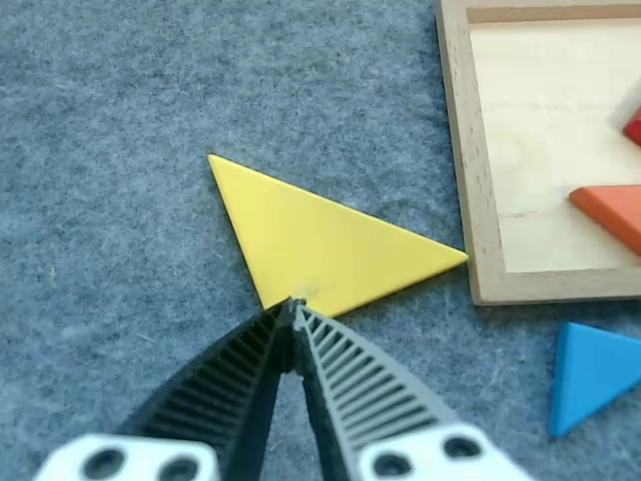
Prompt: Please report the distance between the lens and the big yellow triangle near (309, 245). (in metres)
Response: 0.146 m

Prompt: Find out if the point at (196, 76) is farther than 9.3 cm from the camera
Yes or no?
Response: Yes

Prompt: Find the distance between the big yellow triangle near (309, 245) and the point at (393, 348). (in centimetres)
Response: 4.3 cm

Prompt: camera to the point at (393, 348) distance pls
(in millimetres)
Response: 146 mm

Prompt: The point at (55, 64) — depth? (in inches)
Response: 7.0 in

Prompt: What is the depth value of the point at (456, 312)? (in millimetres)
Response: 148 mm

